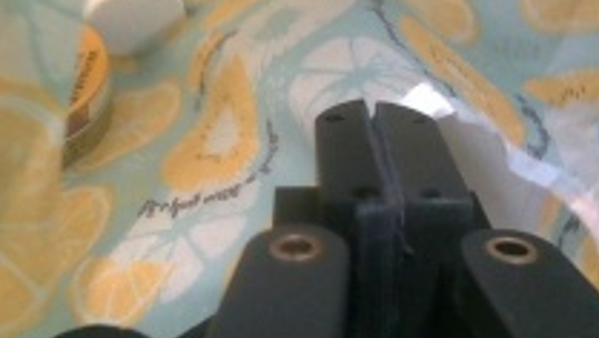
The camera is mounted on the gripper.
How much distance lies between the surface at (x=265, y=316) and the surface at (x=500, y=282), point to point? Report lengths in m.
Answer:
0.027
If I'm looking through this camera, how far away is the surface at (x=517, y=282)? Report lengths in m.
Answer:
0.070
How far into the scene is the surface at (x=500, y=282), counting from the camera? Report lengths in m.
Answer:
0.070
